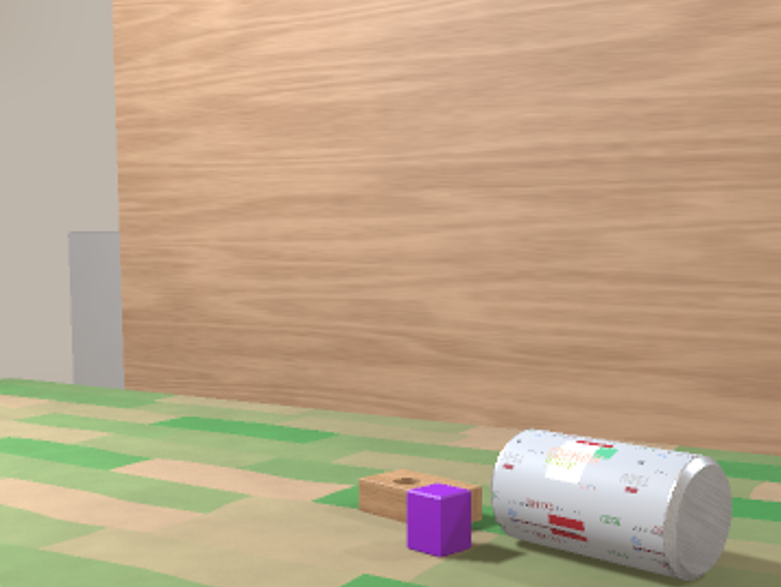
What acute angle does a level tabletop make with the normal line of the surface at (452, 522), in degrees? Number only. 0
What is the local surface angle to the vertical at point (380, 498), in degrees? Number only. 0
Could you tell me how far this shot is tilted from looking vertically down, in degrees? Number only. 87
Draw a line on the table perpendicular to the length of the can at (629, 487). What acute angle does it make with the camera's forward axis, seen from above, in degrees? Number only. 45
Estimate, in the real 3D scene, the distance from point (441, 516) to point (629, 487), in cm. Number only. 10.8
